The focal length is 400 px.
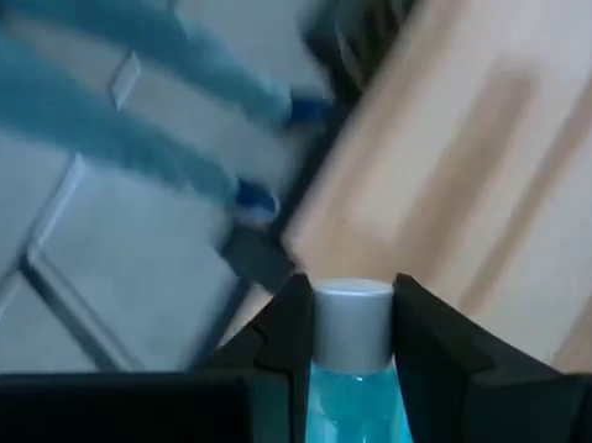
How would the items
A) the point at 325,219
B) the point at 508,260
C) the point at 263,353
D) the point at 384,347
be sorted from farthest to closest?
the point at 325,219 → the point at 508,260 → the point at 384,347 → the point at 263,353

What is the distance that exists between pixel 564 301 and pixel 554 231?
0.032 meters

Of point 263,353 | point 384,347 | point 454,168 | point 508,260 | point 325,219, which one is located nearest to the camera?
point 263,353

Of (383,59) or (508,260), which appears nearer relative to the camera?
(508,260)

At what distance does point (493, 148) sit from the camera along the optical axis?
19.9 centimetres

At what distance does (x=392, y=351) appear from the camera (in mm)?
94

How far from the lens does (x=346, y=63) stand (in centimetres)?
20.1

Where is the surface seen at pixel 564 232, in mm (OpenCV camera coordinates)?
(123, 5, 177)

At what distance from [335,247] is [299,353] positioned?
0.156 meters

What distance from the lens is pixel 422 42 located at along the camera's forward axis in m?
0.230

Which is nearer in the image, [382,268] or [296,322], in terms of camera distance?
[296,322]

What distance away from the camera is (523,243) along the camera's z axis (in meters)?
0.183

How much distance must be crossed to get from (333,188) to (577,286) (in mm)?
131

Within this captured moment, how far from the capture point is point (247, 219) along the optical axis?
25.5 centimetres

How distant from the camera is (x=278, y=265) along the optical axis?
23.2cm

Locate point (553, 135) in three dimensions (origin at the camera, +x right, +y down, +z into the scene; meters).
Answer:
(0.125, -0.042, 0.188)

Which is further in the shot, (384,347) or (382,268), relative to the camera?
(382,268)

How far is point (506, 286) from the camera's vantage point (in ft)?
0.600

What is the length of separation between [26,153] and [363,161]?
2.102 m

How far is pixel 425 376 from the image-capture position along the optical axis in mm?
74

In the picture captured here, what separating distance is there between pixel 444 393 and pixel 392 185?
162 mm

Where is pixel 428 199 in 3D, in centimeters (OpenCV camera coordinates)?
(7.0, -1.2, 20.8)

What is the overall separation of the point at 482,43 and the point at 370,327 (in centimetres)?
19.3
